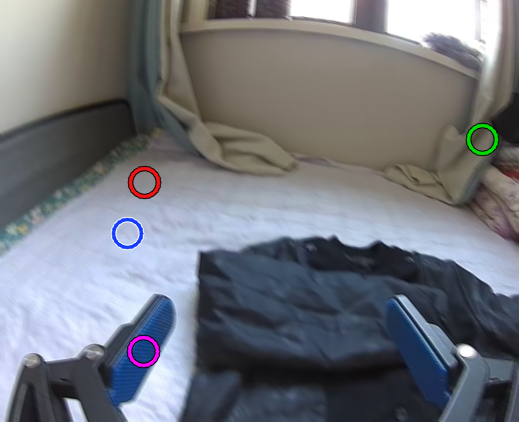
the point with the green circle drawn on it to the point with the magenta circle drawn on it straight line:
105.0 cm.
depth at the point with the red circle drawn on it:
69.6 cm.
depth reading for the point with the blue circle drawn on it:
48.7 cm.
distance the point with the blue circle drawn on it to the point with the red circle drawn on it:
25.2 cm.
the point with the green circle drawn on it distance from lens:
63.3 cm.
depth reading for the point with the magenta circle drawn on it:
8.1 cm.
